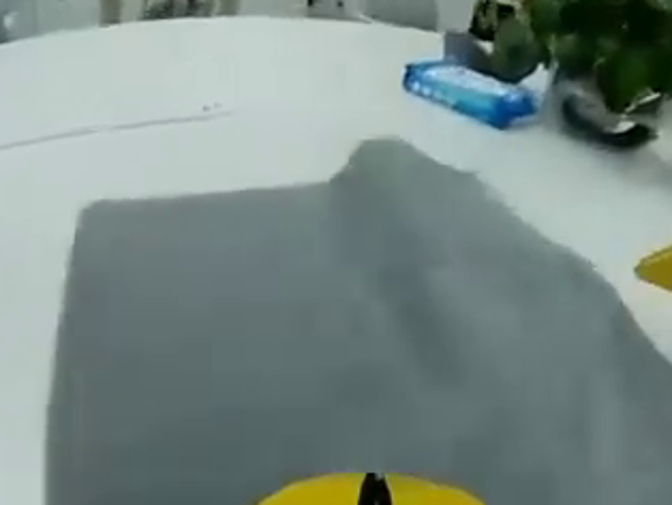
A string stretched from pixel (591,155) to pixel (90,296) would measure 591 mm.
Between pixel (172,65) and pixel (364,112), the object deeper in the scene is pixel (172,65).
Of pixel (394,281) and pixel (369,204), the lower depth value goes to pixel (394,281).
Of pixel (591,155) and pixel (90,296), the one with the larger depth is pixel (591,155).
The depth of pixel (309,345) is 220 mm.
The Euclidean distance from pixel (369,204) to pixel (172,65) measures 421 mm.
